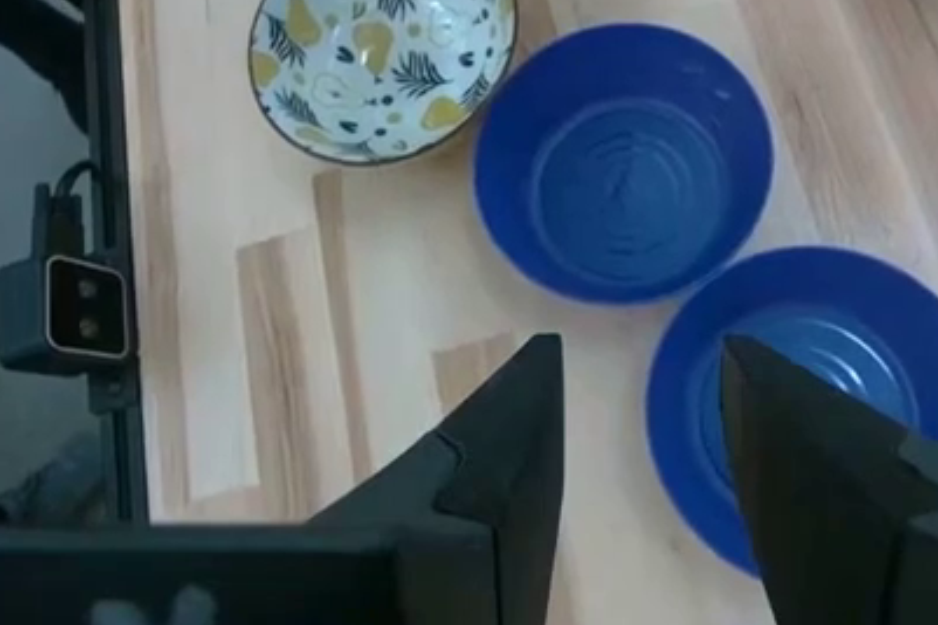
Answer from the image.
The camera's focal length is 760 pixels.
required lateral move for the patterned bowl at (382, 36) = Left.
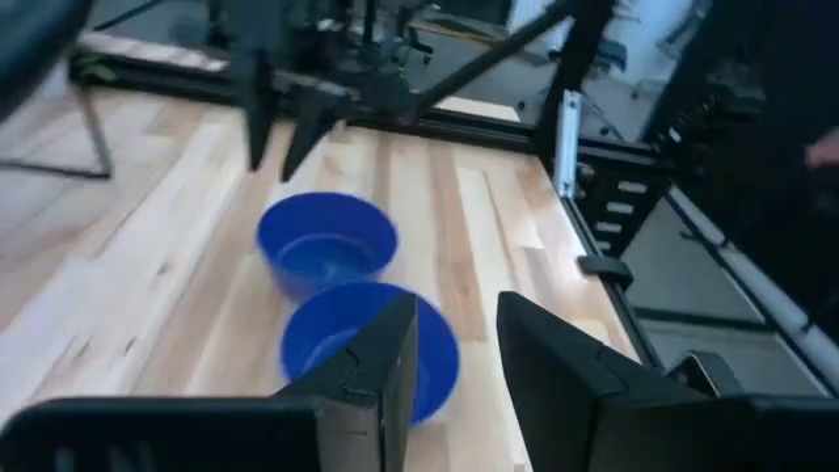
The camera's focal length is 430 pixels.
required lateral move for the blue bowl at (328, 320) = Left.
